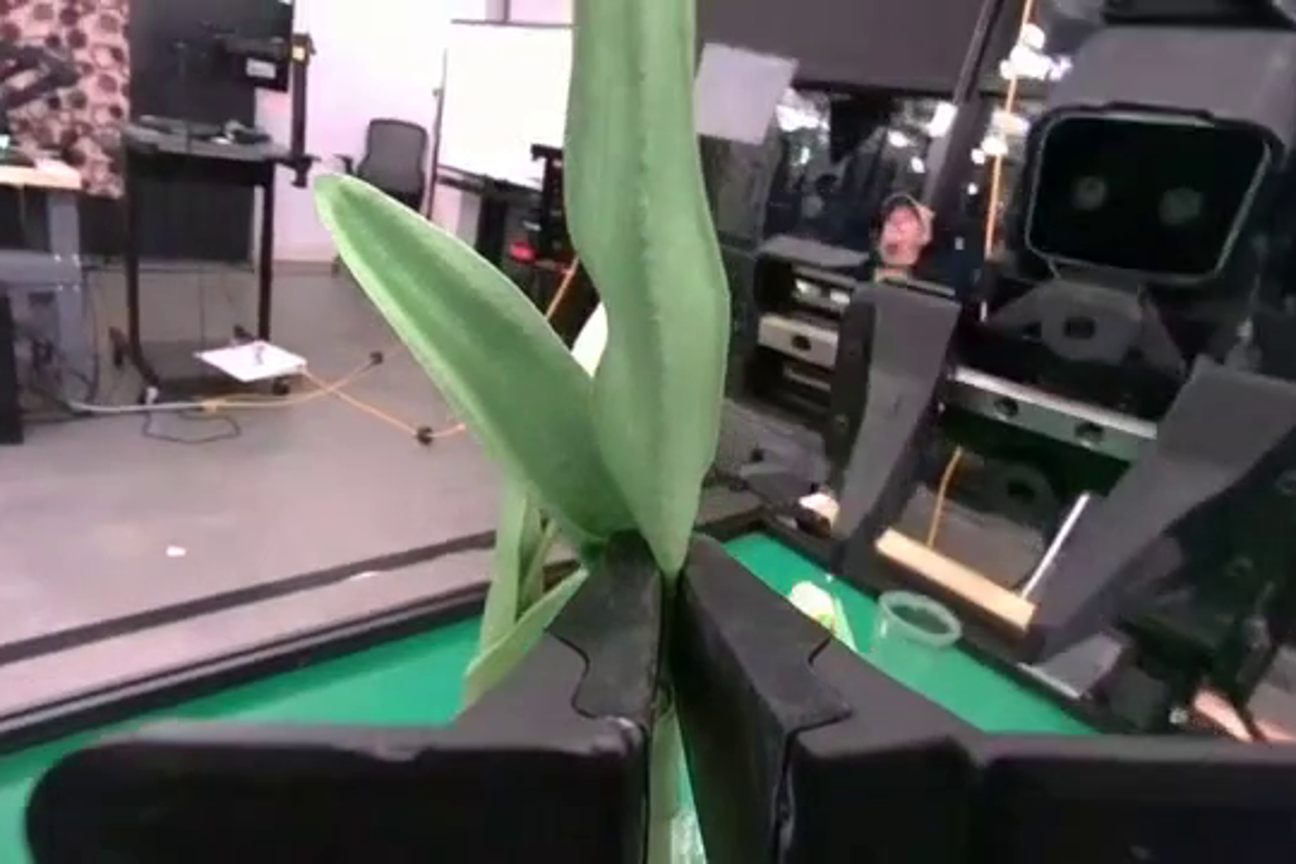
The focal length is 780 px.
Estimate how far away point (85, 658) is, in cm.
163.5
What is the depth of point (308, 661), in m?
0.539
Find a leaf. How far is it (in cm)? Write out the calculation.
Position in the image: (639, 214)
Edges: (599, 290), (722, 275)
Size in pixels = sqrt((722 - 599)**2 + (290 - 275)**2) = 124 px
Physical size ~ 1.6 cm
Depth = focal length * physical size / size in pixels = 780 * 1.6 / 124 = 10.1 cm
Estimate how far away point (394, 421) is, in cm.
310.5
